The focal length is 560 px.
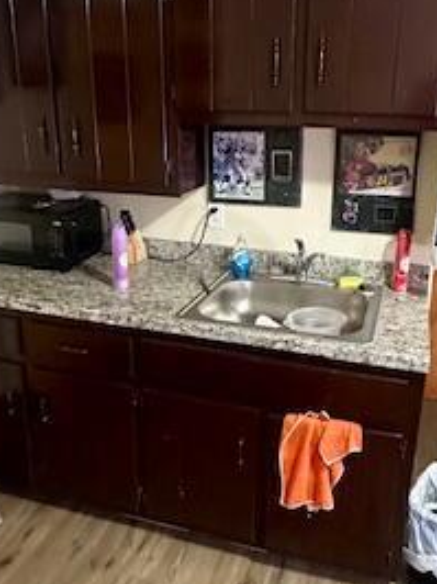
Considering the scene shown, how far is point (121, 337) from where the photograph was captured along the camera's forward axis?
1952 millimetres

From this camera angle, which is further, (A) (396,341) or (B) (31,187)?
(B) (31,187)

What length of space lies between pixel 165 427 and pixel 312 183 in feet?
3.54

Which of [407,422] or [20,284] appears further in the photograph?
[20,284]

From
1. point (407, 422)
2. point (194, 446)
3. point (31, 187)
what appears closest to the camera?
point (407, 422)

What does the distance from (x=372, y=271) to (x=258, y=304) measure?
1.54ft

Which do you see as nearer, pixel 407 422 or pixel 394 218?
pixel 407 422

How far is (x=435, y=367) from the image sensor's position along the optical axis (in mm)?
3088

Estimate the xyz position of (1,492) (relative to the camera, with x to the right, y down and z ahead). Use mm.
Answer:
(-892, 824, 2440)

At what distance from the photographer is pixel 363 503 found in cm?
182

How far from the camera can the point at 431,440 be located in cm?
278

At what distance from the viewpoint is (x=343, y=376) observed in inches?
66.8

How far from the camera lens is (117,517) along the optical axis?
229 cm

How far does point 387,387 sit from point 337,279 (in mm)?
640

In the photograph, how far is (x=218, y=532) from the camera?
6.81 feet

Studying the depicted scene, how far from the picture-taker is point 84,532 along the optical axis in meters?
2.24

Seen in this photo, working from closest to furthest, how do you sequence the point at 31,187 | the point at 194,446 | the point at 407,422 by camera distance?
the point at 407,422 → the point at 194,446 → the point at 31,187

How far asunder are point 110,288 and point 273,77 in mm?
959

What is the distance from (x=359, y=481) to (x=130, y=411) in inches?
32.0

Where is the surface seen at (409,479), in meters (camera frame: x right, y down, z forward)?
(0.60, 0.58, 1.75)

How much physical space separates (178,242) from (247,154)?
0.49 metres

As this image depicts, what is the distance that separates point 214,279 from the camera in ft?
7.36

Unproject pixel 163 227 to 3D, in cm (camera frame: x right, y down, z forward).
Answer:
(-23, -29, 246)
